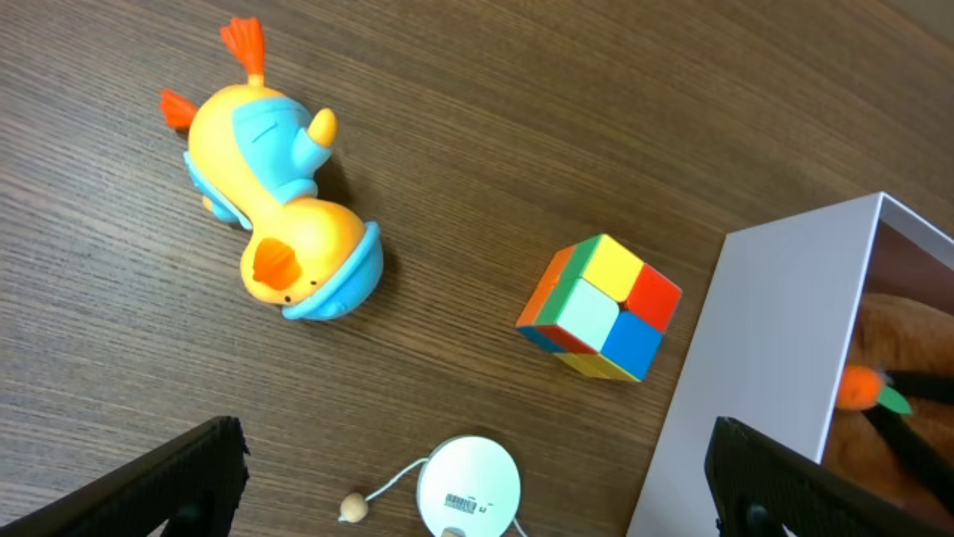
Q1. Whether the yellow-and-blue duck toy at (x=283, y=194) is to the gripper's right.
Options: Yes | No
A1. No

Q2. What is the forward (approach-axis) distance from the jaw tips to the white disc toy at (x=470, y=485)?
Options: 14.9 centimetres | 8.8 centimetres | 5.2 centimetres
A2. 8.8 centimetres

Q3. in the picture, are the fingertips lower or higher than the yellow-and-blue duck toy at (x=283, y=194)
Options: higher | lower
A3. lower

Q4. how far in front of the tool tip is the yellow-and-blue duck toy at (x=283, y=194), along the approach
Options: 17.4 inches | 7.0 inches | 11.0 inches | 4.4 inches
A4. 4.4 inches

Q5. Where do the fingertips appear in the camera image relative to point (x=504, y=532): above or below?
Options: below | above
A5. above

